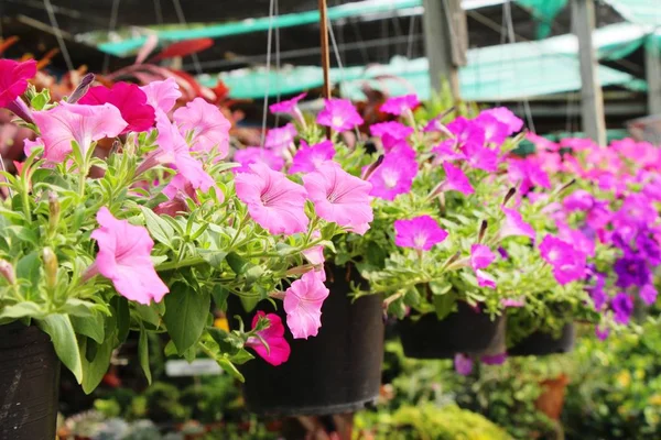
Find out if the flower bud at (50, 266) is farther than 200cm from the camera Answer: No
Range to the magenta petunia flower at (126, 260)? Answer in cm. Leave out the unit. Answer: 88.5
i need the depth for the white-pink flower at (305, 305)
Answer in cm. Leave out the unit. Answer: 109.0
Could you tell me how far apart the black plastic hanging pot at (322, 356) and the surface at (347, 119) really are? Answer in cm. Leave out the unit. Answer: 30.4
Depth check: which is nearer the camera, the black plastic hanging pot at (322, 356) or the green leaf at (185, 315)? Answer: green leaf
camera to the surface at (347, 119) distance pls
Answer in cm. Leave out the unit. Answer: 157.1
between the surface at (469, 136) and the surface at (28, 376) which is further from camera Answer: surface at (469, 136)
